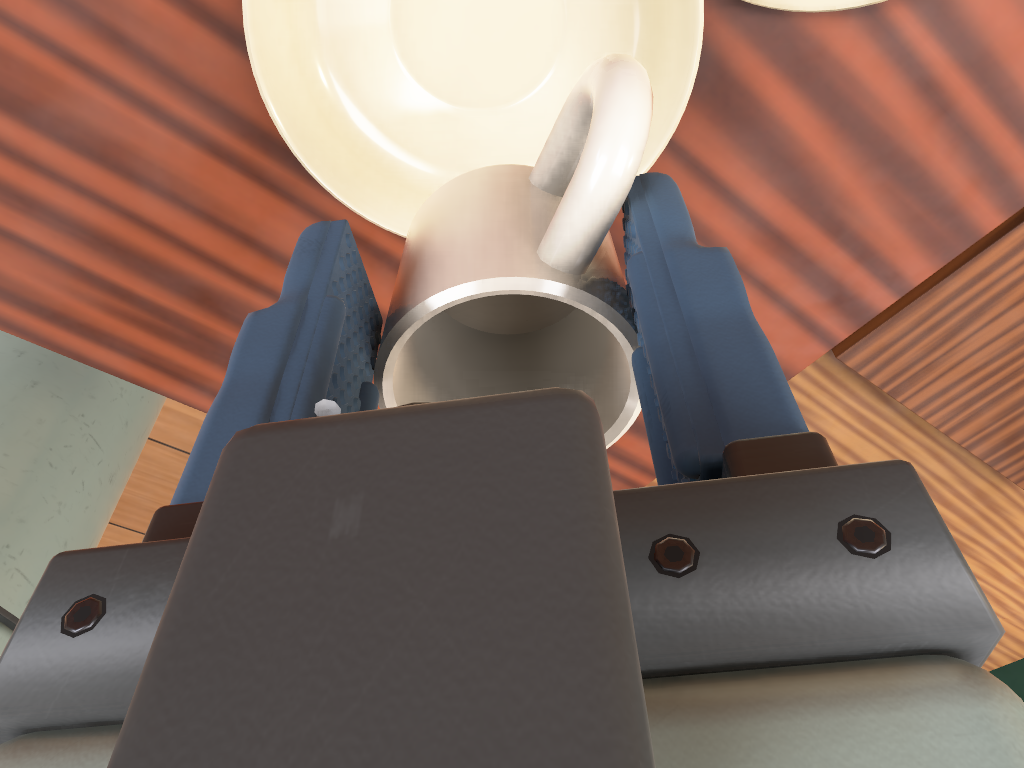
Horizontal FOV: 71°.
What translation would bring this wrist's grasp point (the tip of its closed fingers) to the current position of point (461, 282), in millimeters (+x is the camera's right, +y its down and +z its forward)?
(-6, 9, -19)

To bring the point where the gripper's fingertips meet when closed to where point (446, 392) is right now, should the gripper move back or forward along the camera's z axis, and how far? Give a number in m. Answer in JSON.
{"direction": "forward", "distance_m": 0.027}

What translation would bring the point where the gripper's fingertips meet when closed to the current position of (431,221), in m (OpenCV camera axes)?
(-0.015, -0.009, 0.010)

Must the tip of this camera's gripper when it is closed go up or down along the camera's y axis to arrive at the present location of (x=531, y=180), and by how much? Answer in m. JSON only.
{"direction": "up", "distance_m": 0.019}

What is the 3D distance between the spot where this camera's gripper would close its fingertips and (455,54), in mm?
209

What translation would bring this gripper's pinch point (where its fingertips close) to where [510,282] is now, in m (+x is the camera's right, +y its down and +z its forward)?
(0.004, 0.009, -0.020)

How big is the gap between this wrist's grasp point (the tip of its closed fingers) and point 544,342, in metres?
0.05

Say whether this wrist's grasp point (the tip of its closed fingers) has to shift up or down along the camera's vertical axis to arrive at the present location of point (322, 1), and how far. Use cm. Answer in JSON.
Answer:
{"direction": "up", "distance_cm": 13.2}

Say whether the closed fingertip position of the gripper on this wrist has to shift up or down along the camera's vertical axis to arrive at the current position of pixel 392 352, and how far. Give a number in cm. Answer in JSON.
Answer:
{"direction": "down", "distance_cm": 2.2}

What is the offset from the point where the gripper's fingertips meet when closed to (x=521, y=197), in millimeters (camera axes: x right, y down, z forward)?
(6, -14, 5)

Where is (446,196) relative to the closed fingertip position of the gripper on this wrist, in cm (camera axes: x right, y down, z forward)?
(-1.2, -1.6, 1.4)

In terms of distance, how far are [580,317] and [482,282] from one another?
0.219ft

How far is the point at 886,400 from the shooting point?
0.94 m

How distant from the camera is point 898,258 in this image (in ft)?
1.36

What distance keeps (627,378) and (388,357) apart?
0.05 meters

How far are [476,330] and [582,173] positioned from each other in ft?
0.28

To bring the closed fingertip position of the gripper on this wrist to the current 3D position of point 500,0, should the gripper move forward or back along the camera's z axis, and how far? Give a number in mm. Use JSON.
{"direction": "forward", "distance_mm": 153}

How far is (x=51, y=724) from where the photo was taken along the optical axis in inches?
2.65

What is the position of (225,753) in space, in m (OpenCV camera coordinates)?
(-0.016, 0.021, 0.040)

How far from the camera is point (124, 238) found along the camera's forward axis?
0.40 m
